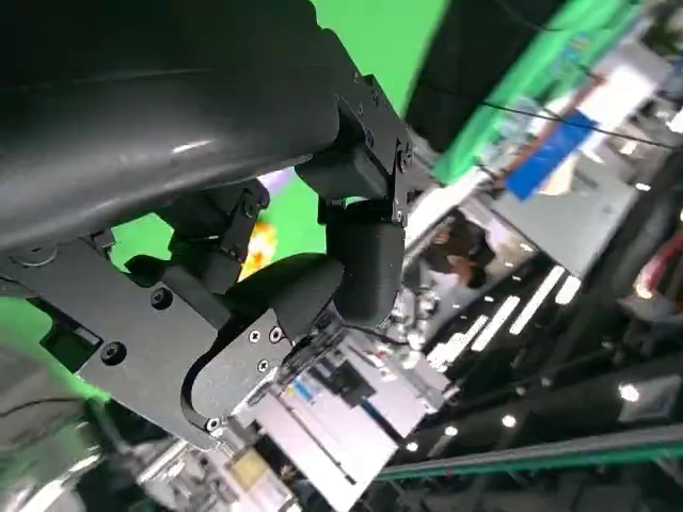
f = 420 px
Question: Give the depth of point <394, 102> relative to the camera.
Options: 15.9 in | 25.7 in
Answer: 25.7 in

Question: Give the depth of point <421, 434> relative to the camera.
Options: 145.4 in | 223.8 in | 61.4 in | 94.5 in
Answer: 223.8 in

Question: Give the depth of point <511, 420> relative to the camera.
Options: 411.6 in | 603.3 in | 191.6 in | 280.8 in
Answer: 191.6 in

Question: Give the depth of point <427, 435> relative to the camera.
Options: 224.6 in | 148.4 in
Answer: 224.6 in

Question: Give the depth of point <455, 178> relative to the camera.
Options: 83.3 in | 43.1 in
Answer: 43.1 in

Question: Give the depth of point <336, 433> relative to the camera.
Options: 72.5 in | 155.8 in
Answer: 155.8 in

